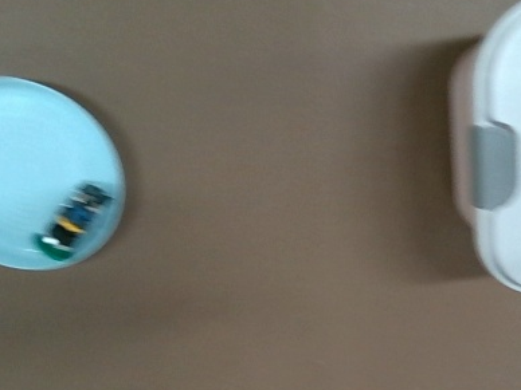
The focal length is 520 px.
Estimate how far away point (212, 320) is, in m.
0.581
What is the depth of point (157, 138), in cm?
51.3
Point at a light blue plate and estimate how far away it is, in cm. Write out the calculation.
Pixel: (2, 148)
Opposite edges: (16, 78), (16, 267)
Size in the image = 267 − 78 = 189 px
True size ≈ 18.4 cm
Distance from the camera = focal length × true size / size in the image = 520 × 18.4 / 189 = 50.6 cm
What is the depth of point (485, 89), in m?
0.389
